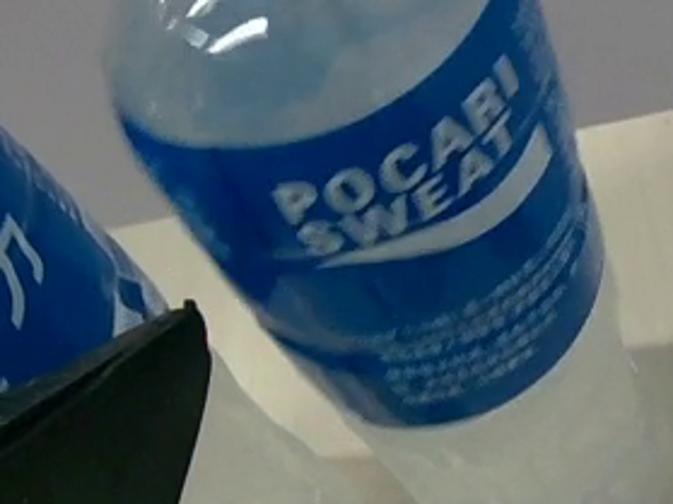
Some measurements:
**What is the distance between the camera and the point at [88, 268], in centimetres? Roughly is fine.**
About 15 centimetres.

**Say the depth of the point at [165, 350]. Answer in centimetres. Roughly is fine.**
About 14 centimetres.

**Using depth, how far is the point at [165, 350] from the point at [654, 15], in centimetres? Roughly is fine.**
About 36 centimetres.

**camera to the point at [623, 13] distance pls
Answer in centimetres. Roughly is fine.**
About 43 centimetres.

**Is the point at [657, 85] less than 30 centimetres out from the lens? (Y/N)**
N.

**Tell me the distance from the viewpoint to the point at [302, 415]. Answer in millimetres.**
About 283 millimetres.

